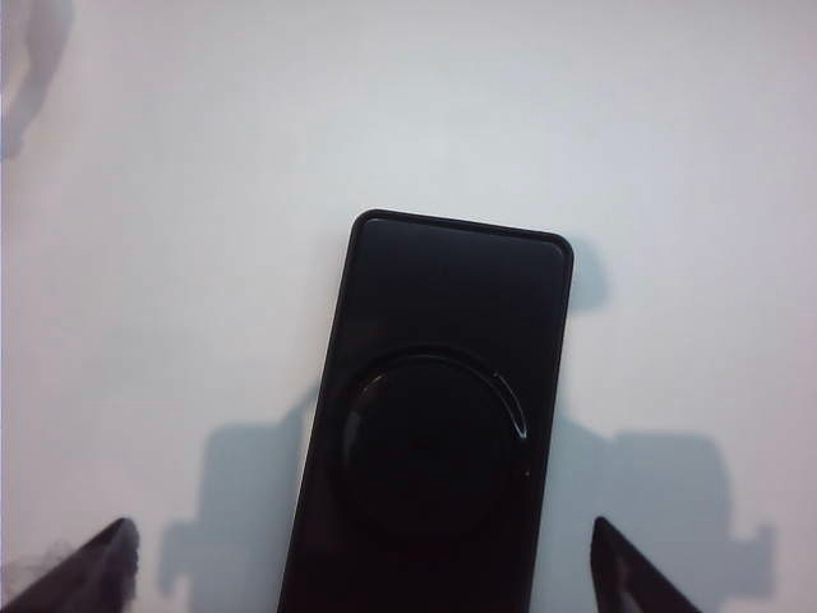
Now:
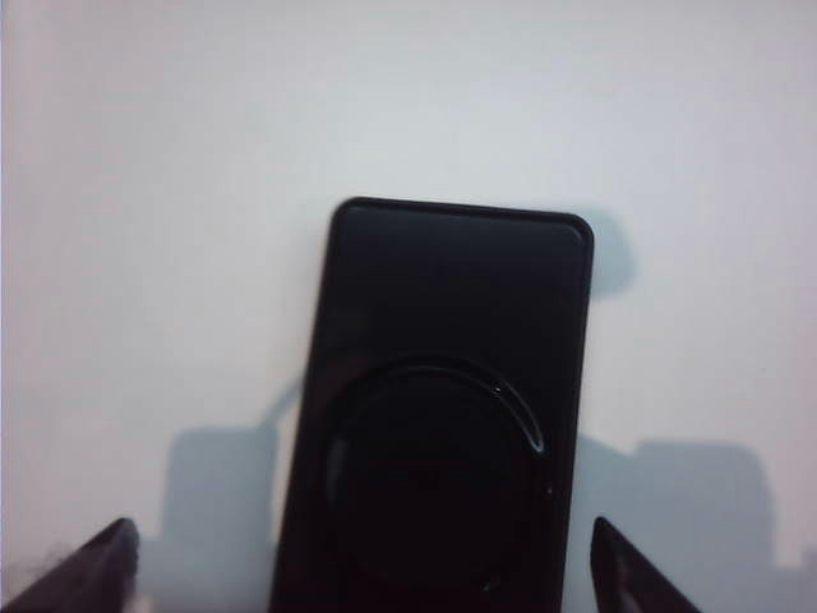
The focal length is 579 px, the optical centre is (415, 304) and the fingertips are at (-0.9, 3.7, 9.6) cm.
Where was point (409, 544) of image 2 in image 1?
[409, 504]
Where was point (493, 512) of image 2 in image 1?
[481, 482]
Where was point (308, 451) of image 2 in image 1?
[327, 428]
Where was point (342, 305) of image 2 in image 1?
[361, 302]
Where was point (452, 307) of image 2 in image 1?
[453, 306]
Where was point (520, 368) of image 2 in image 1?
[508, 361]
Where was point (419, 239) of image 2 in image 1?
[428, 248]
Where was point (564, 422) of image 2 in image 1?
[544, 410]
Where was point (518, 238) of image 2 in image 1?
[511, 252]
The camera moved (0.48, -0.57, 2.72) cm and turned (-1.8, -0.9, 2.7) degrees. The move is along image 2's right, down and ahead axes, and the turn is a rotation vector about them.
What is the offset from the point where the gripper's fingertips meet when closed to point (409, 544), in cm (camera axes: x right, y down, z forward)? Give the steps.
Same point in image 1: (409, 504)
Lens distortion: small
Corrected for the turn = (409, 504) rotated by (1.8, 0.9, -2.7) degrees = (427, 484)
Shift in y = 484 - 544 = -60 px
Pixels from centre = 484 - 304 = 180 px
Depth = (focal length × move down - pixels from centre × move ahead) / shift = (579 × (-0.57) - 180 × 2.72) / (-60) = (-330.03 - 489.6) / (-60) = -819.63 / (-60) = 13.7 cm
Right of the camera = (x - centre x) × depth / focal length = (409 - 415) × 13.7 / 579 = -0.1 cm
Down from the camera = (y - centre y) × depth / focal length = (544 - 304) × 13.7 / 579 = 5.7 cm
Offset = (right, down, depth) - fingertips = (-0.1, 5.7, 13.7) - (-0.9, 3.7, 9.6) = (0.8, 2.0, 4.1) cm
Is that point where the fingertips would close? no
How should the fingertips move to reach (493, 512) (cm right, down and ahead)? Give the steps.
Same point in image 1: (481, 482)
Lens distortion: small
Corrected for the turn = (481, 482) rotated by (1.8, 0.9, -2.7) degrees = (497, 459)
Shift in y = 459 - 512 = -53 px
Pixels from centre = 459 - 304 = 155 px
Depth = (focal length × move down - pixels from centre × move ahead) / shift = (579 × (-0.57) - 155 × 2.72) / (-53) = (-330.03 - 421.6) / (-53) = -751.63 / (-53) = 14.2 cm
Right of the camera = (x - centre x) × depth / focal length = (493 - 415) × 14.2 / 579 = 1.9 cm
Down from the camera = (y - centre y) × depth / focal length = (512 - 304) × 14.2 / 579 = 5.1 cm
Offset = (right, down, depth) - fingertips = (1.9, 5.1, 14.2) - (-0.9, 3.7, 9.6) = (2.8, 1.4, 4.6) cm
Is that point where the fingertips would close? no
